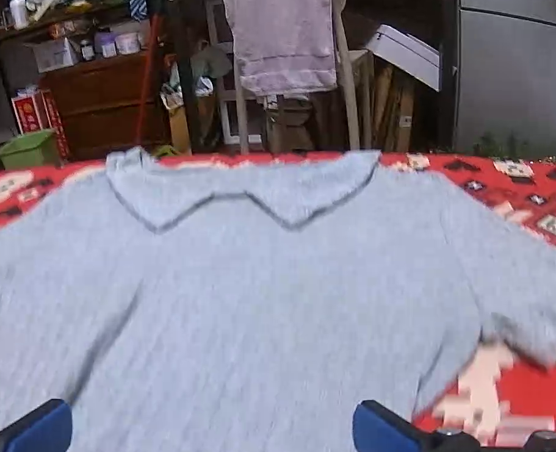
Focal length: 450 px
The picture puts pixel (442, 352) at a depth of twenty-four centimetres.
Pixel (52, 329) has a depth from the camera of twenty-seven centimetres.
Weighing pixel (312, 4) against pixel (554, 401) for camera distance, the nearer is pixel (554, 401).
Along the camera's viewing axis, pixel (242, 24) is one hundred twelve centimetres out.
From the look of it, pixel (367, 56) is one hundred forty-four centimetres from the camera.
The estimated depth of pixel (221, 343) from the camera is twenty-five centimetres.
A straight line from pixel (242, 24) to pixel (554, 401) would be one hundred fourteen centimetres long.
